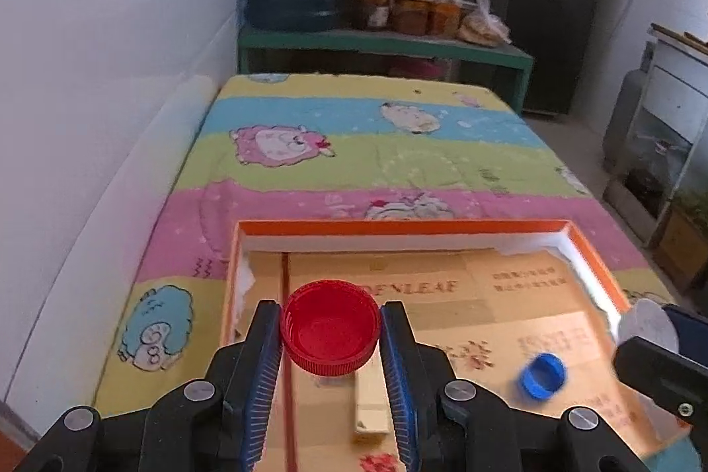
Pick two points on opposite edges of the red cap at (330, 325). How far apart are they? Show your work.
Real span ≈ 3.0 cm
Endpoints: (330, 279), (330, 376)
Apparent span = 376 - 279 = 97 px
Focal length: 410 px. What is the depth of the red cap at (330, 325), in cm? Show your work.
Depth = focal length × real span / apparent span = 410 × 3.0 / 97 = 12.7 cm
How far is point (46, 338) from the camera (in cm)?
16.5
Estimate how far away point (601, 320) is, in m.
0.276
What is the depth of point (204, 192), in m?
0.388
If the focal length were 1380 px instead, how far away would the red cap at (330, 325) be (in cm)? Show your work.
Depth = focal length × real span / apparent span = 1380 × 3.0 / 97 = 42.7 cm
